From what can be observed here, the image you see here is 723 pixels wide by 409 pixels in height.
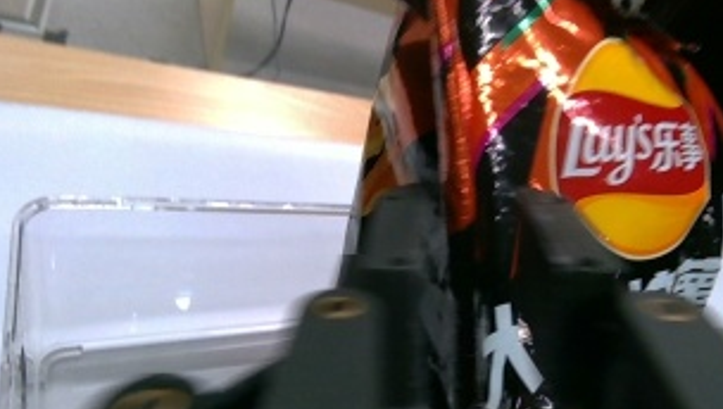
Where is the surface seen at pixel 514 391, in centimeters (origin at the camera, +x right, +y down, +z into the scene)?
(3.0, 3.7, 9.7)

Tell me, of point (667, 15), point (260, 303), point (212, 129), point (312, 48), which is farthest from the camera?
point (312, 48)

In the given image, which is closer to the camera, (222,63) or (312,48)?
(222,63)

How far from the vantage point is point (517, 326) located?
0.096 meters

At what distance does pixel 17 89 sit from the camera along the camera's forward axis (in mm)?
333

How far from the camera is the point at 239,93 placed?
40.3 cm

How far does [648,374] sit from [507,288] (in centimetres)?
3.8

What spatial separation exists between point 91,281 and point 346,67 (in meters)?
1.861

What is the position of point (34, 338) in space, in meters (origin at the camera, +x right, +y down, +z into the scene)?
(-0.124, 0.051, 0.209)

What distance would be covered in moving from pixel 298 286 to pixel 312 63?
176.5 cm

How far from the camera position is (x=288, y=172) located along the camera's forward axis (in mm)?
336

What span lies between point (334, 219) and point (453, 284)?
0.219 m

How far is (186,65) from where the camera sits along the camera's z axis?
5.273 ft

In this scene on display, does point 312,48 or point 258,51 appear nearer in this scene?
point 258,51

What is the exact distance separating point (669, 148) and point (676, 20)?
1.493m

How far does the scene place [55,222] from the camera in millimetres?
254

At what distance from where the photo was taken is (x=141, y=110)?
0.357 meters

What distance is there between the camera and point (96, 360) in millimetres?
210

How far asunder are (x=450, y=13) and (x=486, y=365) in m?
0.073

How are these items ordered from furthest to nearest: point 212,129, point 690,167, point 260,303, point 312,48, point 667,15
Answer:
point 312,48 → point 667,15 → point 212,129 → point 260,303 → point 690,167

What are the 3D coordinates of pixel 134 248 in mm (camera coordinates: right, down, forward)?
(-107, 21, 257)

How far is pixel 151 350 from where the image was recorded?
0.220 metres

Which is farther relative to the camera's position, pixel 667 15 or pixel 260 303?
pixel 667 15
